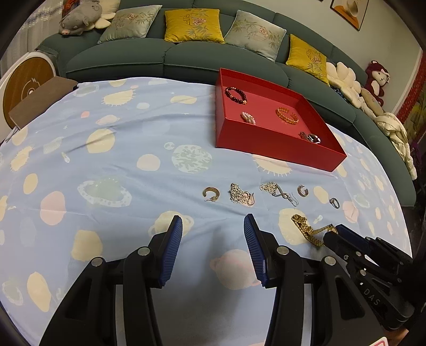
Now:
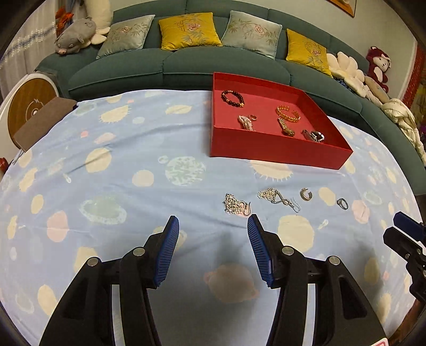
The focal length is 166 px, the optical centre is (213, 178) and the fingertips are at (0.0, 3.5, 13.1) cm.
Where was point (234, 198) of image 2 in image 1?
[238, 188]
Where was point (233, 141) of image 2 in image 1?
[239, 134]
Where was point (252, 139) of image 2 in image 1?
[256, 135]
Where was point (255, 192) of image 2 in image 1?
[258, 184]
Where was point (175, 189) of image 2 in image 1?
[181, 175]
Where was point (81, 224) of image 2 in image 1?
[81, 206]
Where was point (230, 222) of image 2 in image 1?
[236, 211]
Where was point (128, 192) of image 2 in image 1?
[133, 175]
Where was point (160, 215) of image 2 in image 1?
[166, 200]
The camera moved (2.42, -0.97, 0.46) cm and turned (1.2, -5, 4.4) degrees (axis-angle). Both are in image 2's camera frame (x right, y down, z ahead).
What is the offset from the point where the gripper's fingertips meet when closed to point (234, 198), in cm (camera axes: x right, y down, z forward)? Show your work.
Match in image 1: (238, 188)
Lens distortion: small
Without the rotation = (238, 188) rotated by (-1.2, 5, -4.4) degrees = (254, 189)
Disparity in x = 254 - 234 = 20 px
Pixels from centre = 254 - 213 = 41 px
Depth = (focal length * move right - pixels from centre * move ahead) / disparity = (166 * 2.42 - 41 * 0.46) / 20 = (401.72 - 18.86) / 20 = 382.86 / 20 = 19.1 cm
Right of the camera = (x - centre x) * depth / focal length = (234 - 213) * 19.1 / 166 = 2.4 cm
Down from the camera = (y - centre y) * depth / focal length = (198 - 178) * 19.1 / 166 = 2.3 cm
From the fingertips = (right, down, depth) - fingertips = (2.4, 2.3, 19.1) - (0.0, 3.5, 13.1) = (2.4, -1.2, 6.0) cm
Would closing now pinch that exact spot? no
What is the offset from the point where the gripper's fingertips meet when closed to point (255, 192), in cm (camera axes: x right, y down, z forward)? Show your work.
Match in image 1: (258, 184)
Lens distortion: small
Without the rotation = (258, 184) rotated by (-1.2, 5, -4.4) degrees = (274, 184)
Disparity in x = 274 - 255 = 19 px
Pixels from centre = 274 - 213 = 61 px
Depth = (focal length * move right - pixels from centre * move ahead) / disparity = (166 * 2.42 - 61 * 0.46) / 19 = (401.72 - 28.06) / 19 = 373.66 / 19 = 19.7 cm
Right of the camera = (x - centre x) * depth / focal length = (255 - 213) * 19.7 / 166 = 5.0 cm
Down from the camera = (y - centre y) * depth / focal length = (192 - 178) * 19.7 / 166 = 1.7 cm
From the fingertips = (right, down, depth) - fingertips = (5.0, 1.7, 19.7) - (0.0, 3.5, 13.1) = (5.0, -1.8, 6.6) cm
Would closing now pinch that exact spot? no
